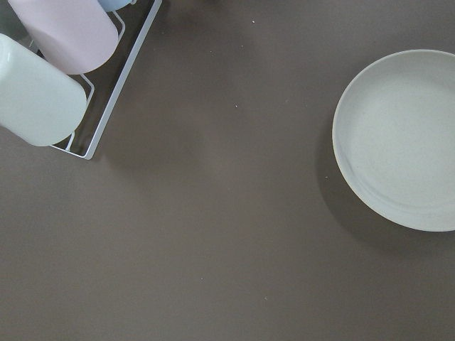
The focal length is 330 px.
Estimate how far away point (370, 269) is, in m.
0.361
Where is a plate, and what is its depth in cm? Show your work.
Pixel: (394, 131)
Edge pixels: (393, 54), (393, 221)
Span in the image = 221 - 54 = 167 px
Real span ≈ 18.7 cm
Depth = focal length * real span / span in the image = 330 * 18.7 / 167 = 37.0 cm
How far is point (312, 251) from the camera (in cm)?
36.8
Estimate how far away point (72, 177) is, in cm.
40.0
